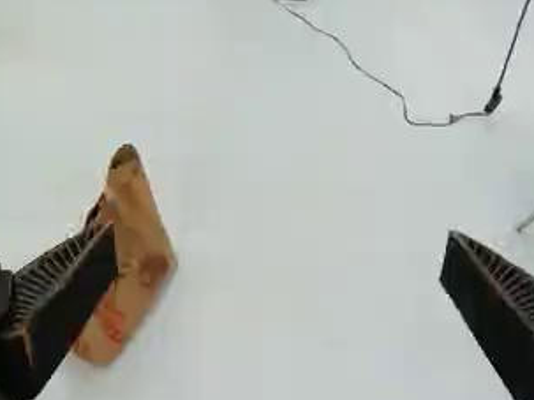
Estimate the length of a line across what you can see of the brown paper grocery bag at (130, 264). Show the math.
Physical span ≈ 43.0 cm
Edge pixels: (114, 360), (146, 174)
Span in pixels = sqrt((146 - 114)^2 + (360 - 174)^2) = 189 px
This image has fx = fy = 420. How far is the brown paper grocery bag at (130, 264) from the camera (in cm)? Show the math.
Depth = focal length * physical span / span in pixels = 420 * 43.0 / 189 = 95.6 cm
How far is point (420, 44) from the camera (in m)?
2.14
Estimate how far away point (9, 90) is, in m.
1.77
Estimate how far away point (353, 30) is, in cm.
224.6
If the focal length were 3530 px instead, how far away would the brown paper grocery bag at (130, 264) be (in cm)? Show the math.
Depth = focal length * physical span / span in pixels = 3530 * 43.0 / 189 = 803.1 cm
